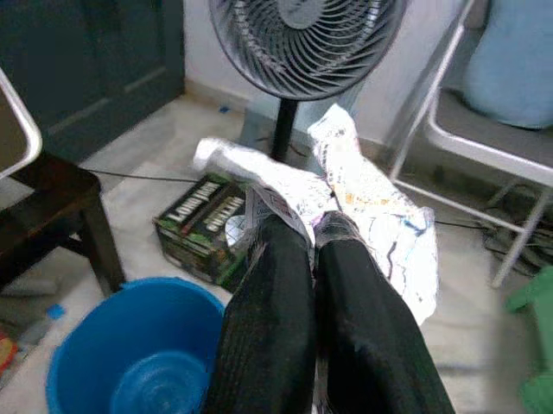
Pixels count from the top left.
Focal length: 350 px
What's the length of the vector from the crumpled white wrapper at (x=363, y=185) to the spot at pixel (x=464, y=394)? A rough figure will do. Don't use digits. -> Ninety centimetres
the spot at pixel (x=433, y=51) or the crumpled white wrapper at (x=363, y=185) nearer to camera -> The crumpled white wrapper at (x=363, y=185)
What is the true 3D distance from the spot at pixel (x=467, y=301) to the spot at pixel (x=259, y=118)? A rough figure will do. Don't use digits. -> Seventy-nine centimetres
